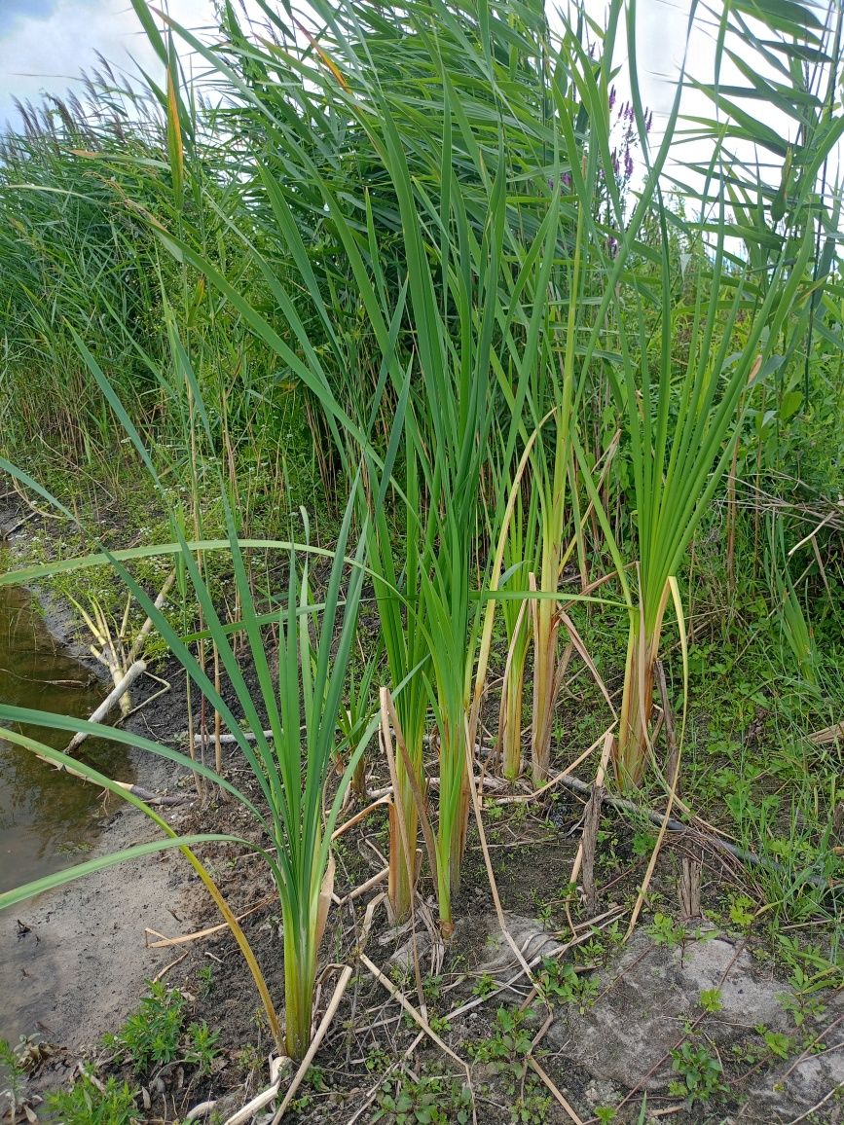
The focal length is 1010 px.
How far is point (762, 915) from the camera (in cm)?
142.5
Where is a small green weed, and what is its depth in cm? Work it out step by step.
Location: (164, 1034)
Edges: (103, 1036), (216, 1040)
Apparent span = √((216 − 103)² + (1040 − 1036)²) = 113 px
Real span ≈ 15.4 cm
Depth = focal length × real span ÷ apparent span = 1010 × 15.4 ÷ 113 = 137.6 cm
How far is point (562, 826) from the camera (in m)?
1.644
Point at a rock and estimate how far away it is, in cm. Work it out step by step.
Location: (666, 1007)
Edges: (554, 1045), (758, 973)
Apparent span = √((758 − 554)² + (1045 − 973)²) = 216 px
Real span ≈ 28.3 cm
Depth = focal length × real span ÷ apparent span = 1010 × 28.3 ÷ 216 = 132.3 cm
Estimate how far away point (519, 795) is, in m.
1.689
